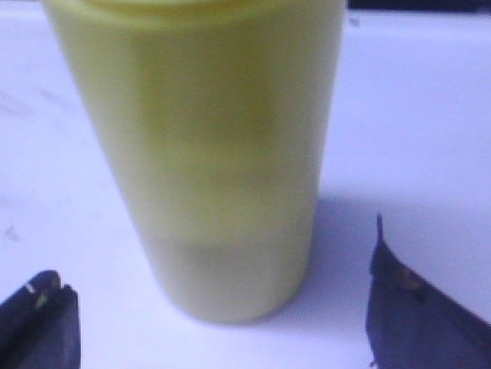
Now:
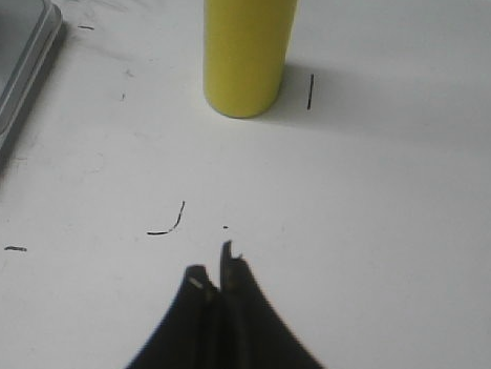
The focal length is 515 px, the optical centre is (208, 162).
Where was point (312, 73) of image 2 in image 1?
[377, 211]
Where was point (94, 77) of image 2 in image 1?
out of view
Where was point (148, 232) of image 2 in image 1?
out of view
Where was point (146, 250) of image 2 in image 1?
out of view
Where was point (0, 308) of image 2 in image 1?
out of view
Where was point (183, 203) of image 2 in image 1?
out of view
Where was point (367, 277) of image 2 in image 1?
out of view
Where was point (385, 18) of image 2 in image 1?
out of view
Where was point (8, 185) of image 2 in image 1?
out of view
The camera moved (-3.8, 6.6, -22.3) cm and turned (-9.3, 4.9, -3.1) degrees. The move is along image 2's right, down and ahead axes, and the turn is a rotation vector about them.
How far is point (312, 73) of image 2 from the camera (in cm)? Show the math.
Match in image 1: (377, 211)
Lens distortion: small
Without the rotation = (377, 211) rotated by (9.3, -4.9, 3.1) degrees = (328, 135)
Parallax in y = 135 - 73 = 62 px
Pixels from centre = 135 - 162 = -27 px
Depth = (focal length * move down - pixels from centre * move ahead) / parallax = (515 * 6.6 - (-27) * (-22.3)) / 62 = (3399 - 602.1) / 62 = 2796.9 / 62 = 45.1 cm
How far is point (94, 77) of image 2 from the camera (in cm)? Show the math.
Match in image 1: out of view, so can't triangulate
Depth ≈ 43.9 cm
